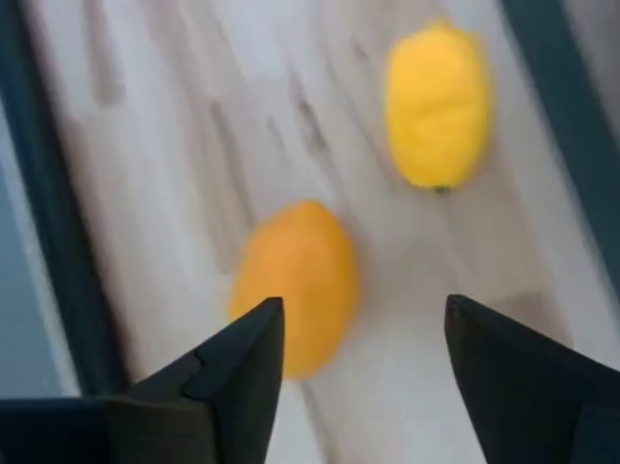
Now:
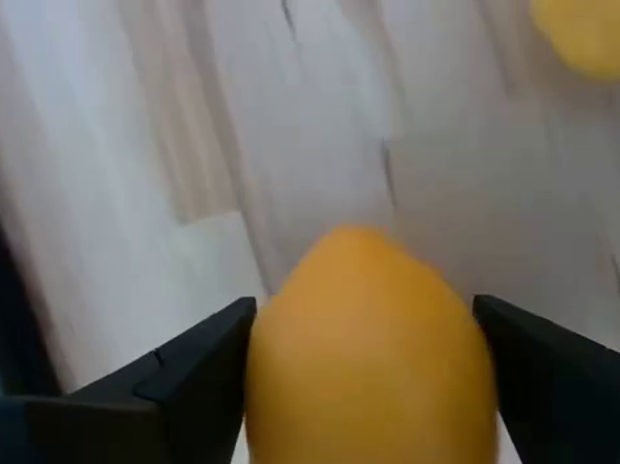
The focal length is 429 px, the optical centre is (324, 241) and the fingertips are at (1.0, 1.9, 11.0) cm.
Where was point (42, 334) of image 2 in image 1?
[121, 347]
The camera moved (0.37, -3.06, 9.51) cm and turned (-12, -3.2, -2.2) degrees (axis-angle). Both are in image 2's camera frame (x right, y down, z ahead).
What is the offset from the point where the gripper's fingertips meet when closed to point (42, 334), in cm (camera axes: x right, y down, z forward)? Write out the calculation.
Match in image 1: (121, 347)
Lens distortion: small
Without the rotation = (121, 347) rotated by (12, 3.2, 2.2) degrees = (153, 247)
Shift in x = 153 - 42 = 111 px
Pixels from centre = 153 - 324 = -171 px
Depth = (focal length * move right - pixels from centre * move ahead) / shift = (429 * 0.37 - (-171) * 9.51) / 111 = (158.73 - (-1626.21)) / 111 = 1784.94 / 111 = 16.1 cm
Right of the camera = (x - centre x) * depth / focal length = (42 - 324) * 16.1 / 429 = -10.6 cm
Down from the camera = (y - centre y) * depth / focal length = (334 - 241) * 16.1 / 429 = 3.5 cm
Offset = (right, down, depth) - fingertips = (-10.6, 3.5, 16.1) - (1.0, 1.9, 11.0) = (-11.6, 1.6, 5.1) cm
If I closed now, would that point be between the fingertips? no
